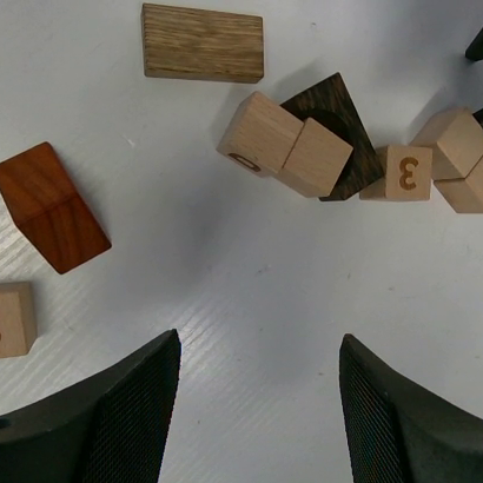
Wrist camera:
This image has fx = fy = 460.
To swap the places of the orange-brown block at [51, 207] and the brown oblong block at [203, 42], which way in the image must the brown oblong block at [203, 42] move, left or right?
Left.
If the robot was trying to centre the orange-brown block at [51, 207], did its aim overshoot to the right?
Yes.
